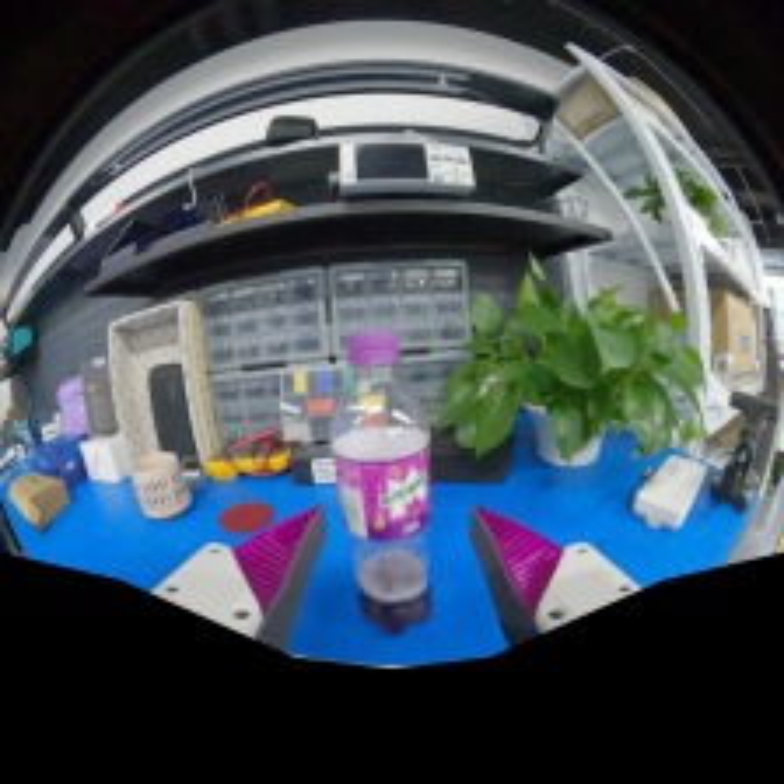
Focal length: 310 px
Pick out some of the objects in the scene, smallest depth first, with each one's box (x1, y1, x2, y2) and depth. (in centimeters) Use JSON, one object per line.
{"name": "plastic bottle", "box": [332, 332, 430, 602], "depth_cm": 15.9}
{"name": "green potted plant", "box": [438, 256, 704, 466], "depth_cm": 30.3}
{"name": "beige patterned cup", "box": [133, 452, 206, 518], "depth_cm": 33.2}
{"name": "red round coaster", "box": [220, 500, 273, 532], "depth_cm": 38.4}
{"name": "black speaker", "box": [147, 364, 200, 458], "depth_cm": 46.9}
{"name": "beige fabric storage box", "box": [108, 301, 220, 462], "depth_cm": 51.6}
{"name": "clear plastic drawer organizer", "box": [200, 270, 329, 371], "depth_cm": 55.9}

